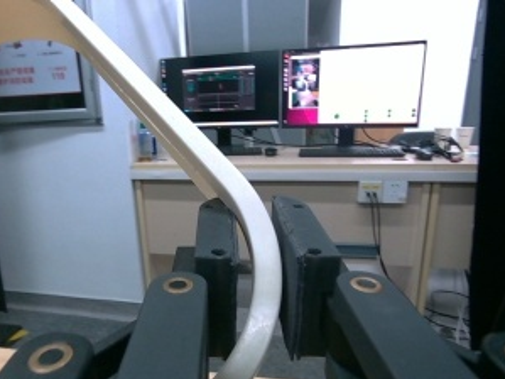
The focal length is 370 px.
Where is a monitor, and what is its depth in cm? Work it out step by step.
Position in the image: (352, 85)
Opposite edges: (282, 99), (422, 90)
Size in the image = √((422 - 282)² + (99 - 90)²) = 140 px
Physical size ≈ 58.6 cm
Distance from the camera = focal length × physical size / size in the image = 370 × 58.6 / 140 = 154.9 cm
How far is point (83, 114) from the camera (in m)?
1.503
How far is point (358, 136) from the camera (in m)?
1.789
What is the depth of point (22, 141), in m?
1.615
